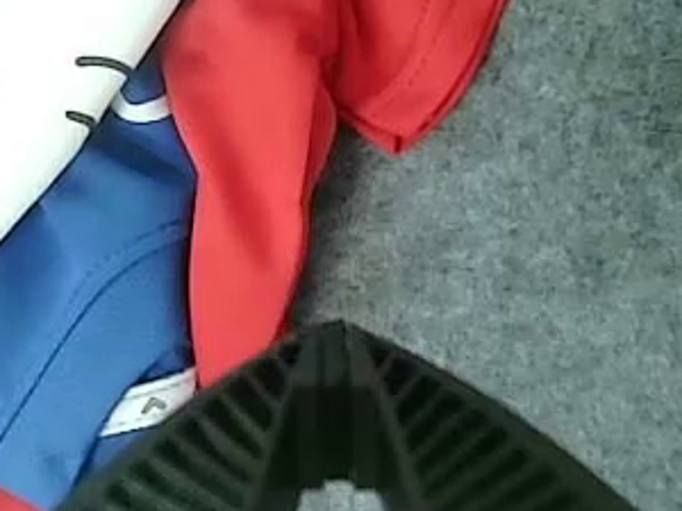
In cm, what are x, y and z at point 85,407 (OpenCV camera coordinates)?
(-5.8, 3.4, 24.1)

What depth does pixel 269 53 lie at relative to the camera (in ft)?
0.766

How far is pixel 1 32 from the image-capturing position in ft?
0.745

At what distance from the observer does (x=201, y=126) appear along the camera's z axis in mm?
240

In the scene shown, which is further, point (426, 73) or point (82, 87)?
point (426, 73)

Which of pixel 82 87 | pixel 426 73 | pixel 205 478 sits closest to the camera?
pixel 205 478

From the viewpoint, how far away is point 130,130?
0.242 m

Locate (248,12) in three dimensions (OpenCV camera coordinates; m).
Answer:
(-0.021, -0.056, 0.235)

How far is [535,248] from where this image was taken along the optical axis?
0.846 ft

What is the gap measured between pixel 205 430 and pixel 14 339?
0.472ft

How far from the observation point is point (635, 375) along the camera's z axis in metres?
0.255

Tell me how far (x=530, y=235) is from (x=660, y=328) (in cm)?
3.9

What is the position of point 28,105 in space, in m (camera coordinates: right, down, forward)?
(-0.068, -0.033, 0.227)

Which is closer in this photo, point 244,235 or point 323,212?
point 244,235

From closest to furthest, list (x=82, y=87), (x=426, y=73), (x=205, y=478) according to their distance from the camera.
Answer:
(x=205, y=478), (x=82, y=87), (x=426, y=73)

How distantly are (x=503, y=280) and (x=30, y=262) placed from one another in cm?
11.4

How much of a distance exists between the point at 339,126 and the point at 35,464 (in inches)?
4.26

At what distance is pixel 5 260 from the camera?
24.2 centimetres

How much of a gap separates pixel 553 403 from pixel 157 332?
0.099 meters

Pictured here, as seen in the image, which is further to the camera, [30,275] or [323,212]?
[323,212]

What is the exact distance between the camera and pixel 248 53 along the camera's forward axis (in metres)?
0.235

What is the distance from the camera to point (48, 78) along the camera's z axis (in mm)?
227
